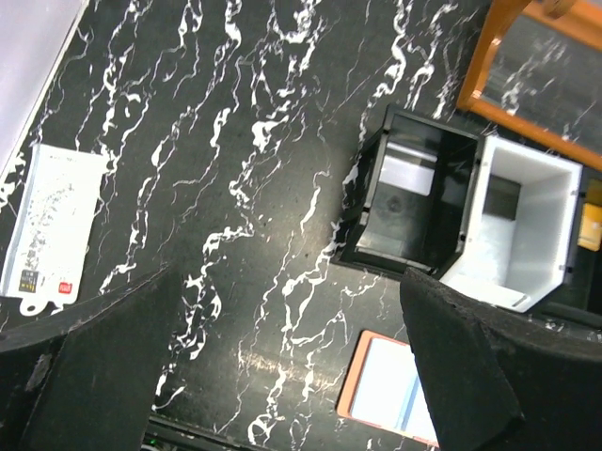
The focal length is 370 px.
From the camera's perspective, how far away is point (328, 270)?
45.4 centimetres

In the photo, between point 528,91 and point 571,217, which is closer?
point 571,217

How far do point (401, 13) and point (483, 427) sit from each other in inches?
21.60

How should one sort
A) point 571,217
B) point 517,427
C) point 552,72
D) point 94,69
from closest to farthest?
1. point 517,427
2. point 571,217
3. point 94,69
4. point 552,72

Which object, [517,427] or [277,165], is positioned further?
[277,165]

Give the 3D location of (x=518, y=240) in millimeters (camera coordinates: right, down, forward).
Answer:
(290, 15, 472)

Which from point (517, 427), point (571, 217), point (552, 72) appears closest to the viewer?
point (517, 427)

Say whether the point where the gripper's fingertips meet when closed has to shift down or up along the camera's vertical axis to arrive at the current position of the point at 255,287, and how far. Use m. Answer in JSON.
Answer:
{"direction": "down", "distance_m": 0.052}

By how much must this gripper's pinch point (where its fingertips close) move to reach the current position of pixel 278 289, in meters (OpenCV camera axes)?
(-0.017, 0.055, 0.296)

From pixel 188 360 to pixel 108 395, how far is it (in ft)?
1.177

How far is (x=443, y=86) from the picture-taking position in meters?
0.497

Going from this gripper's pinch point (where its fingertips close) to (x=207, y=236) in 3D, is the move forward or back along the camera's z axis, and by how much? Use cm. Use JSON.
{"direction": "forward", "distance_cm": 29.2}

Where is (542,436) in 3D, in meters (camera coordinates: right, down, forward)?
(0.045, 0.038, 0.067)

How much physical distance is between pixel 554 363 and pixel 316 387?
41.3 centimetres

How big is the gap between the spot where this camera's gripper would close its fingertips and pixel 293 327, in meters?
0.310

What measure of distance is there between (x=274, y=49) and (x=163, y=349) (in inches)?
17.35

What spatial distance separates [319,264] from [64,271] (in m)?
0.295

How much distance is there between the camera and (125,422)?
0.333 ft

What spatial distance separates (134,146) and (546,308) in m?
0.536

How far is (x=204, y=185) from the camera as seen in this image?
447 millimetres

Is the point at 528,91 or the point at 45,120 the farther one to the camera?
the point at 528,91

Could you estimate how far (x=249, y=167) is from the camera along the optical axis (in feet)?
1.494

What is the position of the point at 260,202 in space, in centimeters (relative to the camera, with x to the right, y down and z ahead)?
(-4.2, -3.1, 45.3)

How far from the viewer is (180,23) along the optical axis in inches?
18.27

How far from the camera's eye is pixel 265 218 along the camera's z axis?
0.451 meters

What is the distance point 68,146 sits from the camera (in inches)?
17.05

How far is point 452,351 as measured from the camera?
100 millimetres
